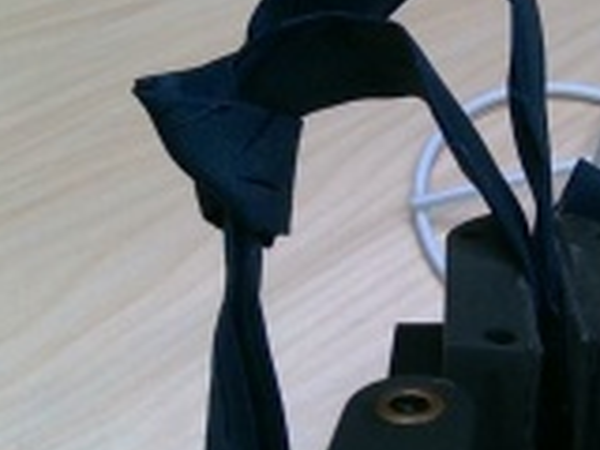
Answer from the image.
Give the depth of point 463,69 relative to the camera. Give it in cm. Return JSON.
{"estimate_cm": 36.7}
Give the depth of point 129,151 relative to the camera. Give it in cm. Return JSON.
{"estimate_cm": 34.2}
Give the depth of point 155,410 relative to the camera. Give it in cm. Return JSON.
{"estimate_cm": 27.2}
Give the depth of point 560,365 relative to the camera. Give it in cm. Return JSON.
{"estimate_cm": 8.7}
